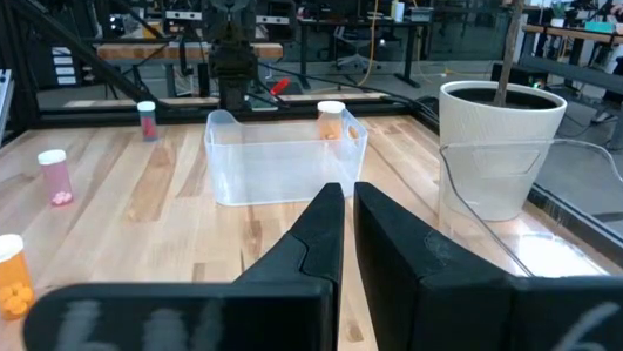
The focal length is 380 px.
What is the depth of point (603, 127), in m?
3.352
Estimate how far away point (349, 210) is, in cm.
43.7
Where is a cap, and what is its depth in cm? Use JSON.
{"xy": [334, 108], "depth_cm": 56.7}
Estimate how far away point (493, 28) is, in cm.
432.5
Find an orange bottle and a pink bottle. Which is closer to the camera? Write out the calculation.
Orange bottle: at (0, 256), depth ≈ 26.8 cm
Pink bottle: at (53, 159), depth ≈ 42.5 cm
Depths: 26.8 < 42.5
Answer: orange bottle
